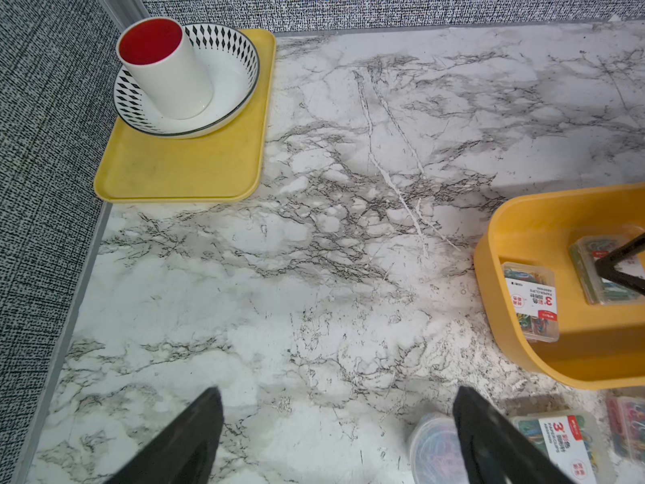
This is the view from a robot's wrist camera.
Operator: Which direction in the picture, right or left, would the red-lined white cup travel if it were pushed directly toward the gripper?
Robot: Right
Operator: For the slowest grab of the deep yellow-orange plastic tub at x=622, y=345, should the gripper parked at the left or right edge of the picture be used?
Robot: Left
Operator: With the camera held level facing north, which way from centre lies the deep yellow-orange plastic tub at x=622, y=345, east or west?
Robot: East
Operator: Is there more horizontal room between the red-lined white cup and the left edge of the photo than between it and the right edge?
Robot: No
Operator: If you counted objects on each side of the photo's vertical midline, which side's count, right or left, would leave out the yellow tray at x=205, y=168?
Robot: Right
